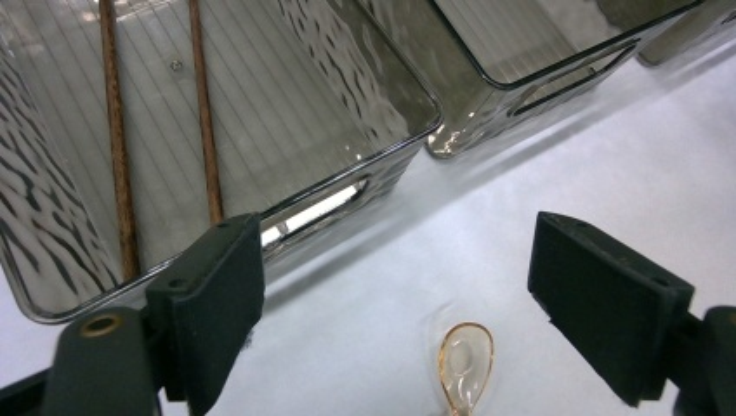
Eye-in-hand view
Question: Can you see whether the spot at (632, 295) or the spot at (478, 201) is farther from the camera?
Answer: The spot at (478, 201), by depth.

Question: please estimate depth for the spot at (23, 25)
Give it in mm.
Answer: The depth is 215 millimetres.

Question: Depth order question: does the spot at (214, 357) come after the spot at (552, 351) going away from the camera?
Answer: No

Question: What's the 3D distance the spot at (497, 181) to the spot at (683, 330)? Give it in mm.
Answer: Somewhere around 175 millimetres.

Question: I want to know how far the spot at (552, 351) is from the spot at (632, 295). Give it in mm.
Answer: Straight line: 159 millimetres.

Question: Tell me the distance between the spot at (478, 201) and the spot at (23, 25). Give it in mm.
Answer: Roughly 282 millimetres in a straight line.

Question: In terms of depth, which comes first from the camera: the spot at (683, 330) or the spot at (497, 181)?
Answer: the spot at (683, 330)

